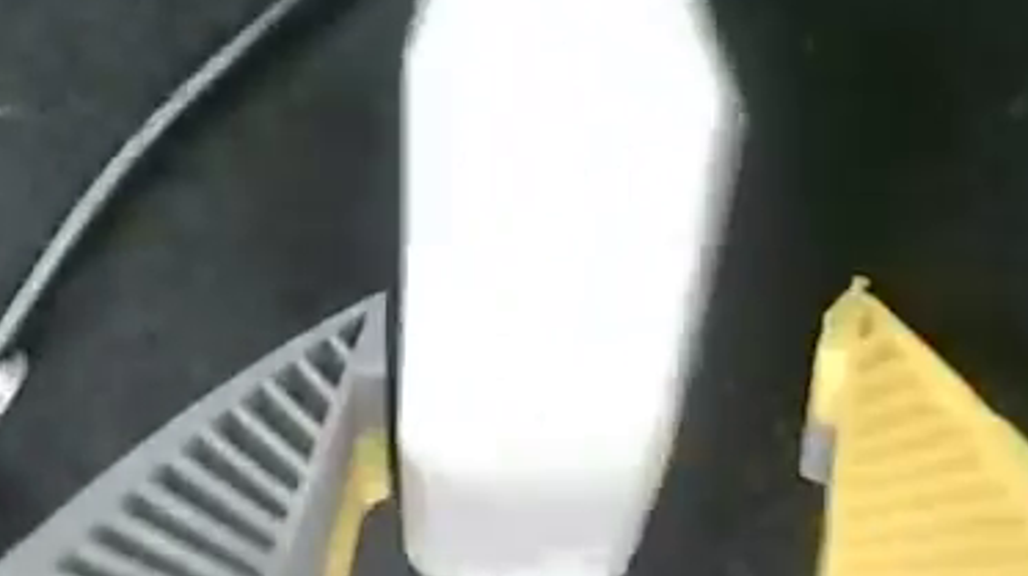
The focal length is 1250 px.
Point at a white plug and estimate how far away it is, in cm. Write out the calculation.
Position in the image: (571, 114)
Edges: (405, 257), (710, 272)
Apparent span = sqrt((710 - 405)^2 + (272 - 257)^2) = 305 px
Actual span ≈ 2.2 cm
Distance = focal length * actual span / apparent span = 1250 * 2.2 / 305 = 9.0 cm
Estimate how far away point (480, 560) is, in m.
0.11
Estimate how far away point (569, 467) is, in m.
0.10
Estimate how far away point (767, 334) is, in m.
0.12
